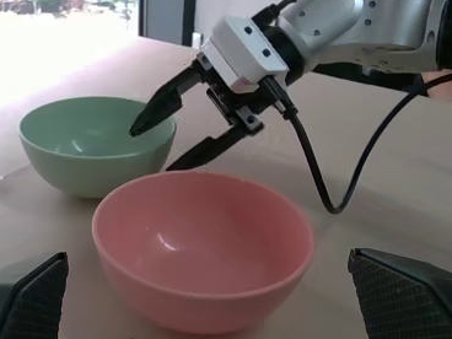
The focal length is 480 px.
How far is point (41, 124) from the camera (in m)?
0.432
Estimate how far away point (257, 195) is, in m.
0.337
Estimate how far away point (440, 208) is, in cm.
42.9
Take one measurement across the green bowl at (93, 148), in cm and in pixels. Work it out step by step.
Actual size: about 11.5 cm
Edges: (25, 148), (170, 148)
Size in pixels = 170 - 25 = 145 px
